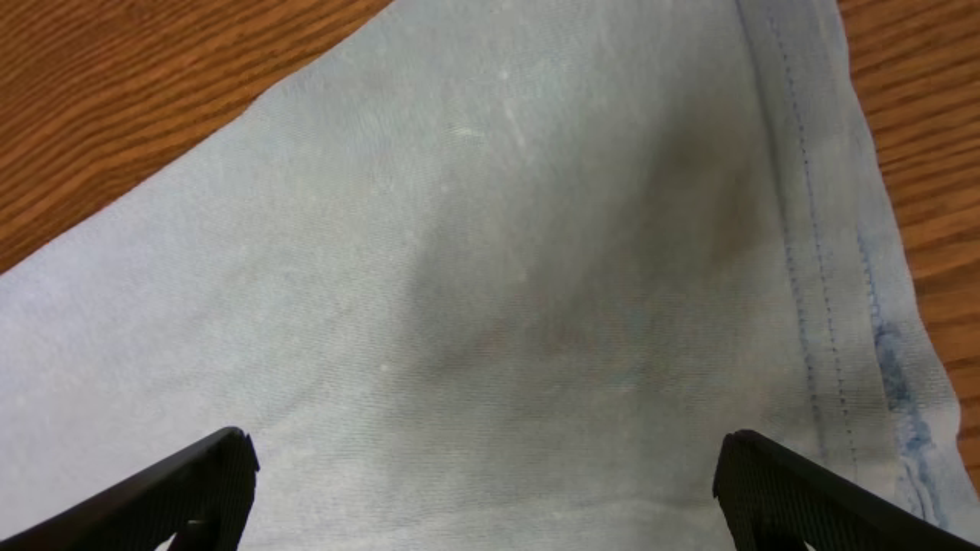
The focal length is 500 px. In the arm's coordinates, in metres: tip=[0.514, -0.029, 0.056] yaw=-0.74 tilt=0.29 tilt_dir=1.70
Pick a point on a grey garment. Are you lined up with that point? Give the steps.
Grey garment: at (515, 265)
Spot straight below the gripper: (529, 343)
Gap right in the image ≈ -0.005 m
Gap up in the image ≈ 0.024 m
Image right, in the arm's axes = (cos(yaw), sin(yaw)) = (cos(-0.74), sin(-0.74)) = (0.738, -0.674)
Image up, in the arm's axes = (-sin(yaw), cos(yaw)) = (0.674, 0.738)
Move = gap right × image right + gap up × image up = -0.005 × (0.738, -0.674) + 0.024 × (0.674, 0.738) = (0.012, 0.021) m
Target = tip + move = (0.514, -0.029) + (0.012, 0.021) = (0.526, -0.008) m
Distance to move = √(0.012² + 0.021²) = 0.024 m
Lined up (within 0.02 m)? 0.024 ≥ 0.02, so no
